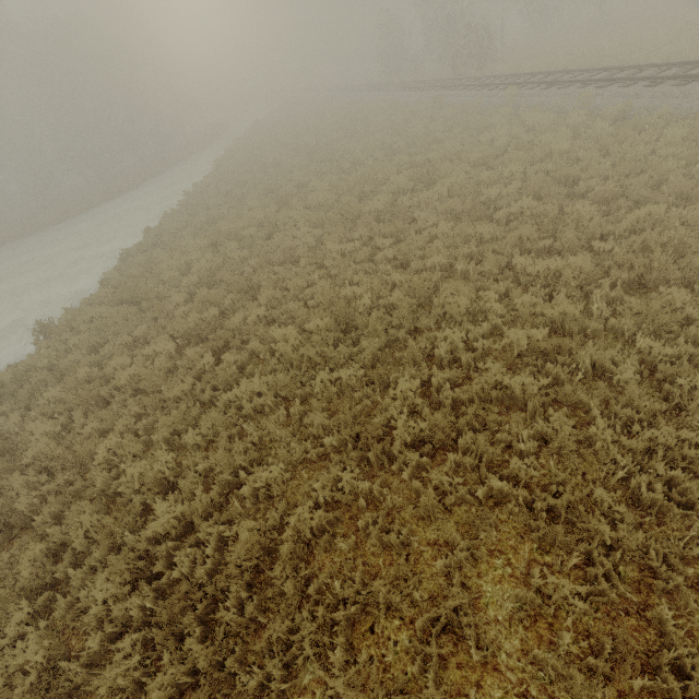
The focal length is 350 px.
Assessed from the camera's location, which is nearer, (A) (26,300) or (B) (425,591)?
(B) (425,591)

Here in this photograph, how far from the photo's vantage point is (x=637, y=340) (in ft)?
17.4

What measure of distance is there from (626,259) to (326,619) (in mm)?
7745

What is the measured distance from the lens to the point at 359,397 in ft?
21.1

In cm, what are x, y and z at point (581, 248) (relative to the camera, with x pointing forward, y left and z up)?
(801, -532, 231)

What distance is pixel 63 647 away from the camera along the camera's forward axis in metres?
4.55

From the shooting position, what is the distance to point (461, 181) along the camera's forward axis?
11.6 meters

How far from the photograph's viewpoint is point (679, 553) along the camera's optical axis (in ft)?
11.9

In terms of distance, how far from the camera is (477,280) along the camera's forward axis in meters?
8.05

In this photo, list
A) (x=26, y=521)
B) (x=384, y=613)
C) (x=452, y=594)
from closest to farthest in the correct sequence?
(x=452, y=594), (x=384, y=613), (x=26, y=521)

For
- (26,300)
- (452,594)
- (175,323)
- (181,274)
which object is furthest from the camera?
(26,300)

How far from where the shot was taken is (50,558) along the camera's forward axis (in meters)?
5.64

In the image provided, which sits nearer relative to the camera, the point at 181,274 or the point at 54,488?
the point at 54,488

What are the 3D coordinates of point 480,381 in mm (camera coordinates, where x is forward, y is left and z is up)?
(5672, -2118, -523)

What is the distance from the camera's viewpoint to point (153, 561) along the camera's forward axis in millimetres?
5156

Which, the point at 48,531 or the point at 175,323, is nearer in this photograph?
the point at 48,531

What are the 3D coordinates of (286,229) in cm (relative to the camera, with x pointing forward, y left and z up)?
(1337, 240, 457)

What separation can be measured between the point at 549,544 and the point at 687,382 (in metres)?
2.78

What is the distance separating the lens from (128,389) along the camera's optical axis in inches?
330

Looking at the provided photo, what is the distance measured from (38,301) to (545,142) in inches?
918

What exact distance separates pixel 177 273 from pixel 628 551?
13836mm

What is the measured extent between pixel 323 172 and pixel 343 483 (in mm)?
17091
